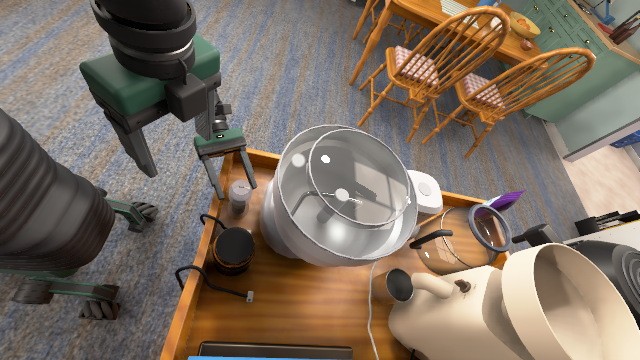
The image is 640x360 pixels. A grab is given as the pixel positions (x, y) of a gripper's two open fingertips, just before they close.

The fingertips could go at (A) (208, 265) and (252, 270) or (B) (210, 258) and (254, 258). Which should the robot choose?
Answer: B

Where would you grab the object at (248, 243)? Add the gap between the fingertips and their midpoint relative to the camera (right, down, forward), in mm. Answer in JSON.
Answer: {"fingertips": [[211, 248], [254, 252]], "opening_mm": 90, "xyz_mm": [-187, 152, 564]}

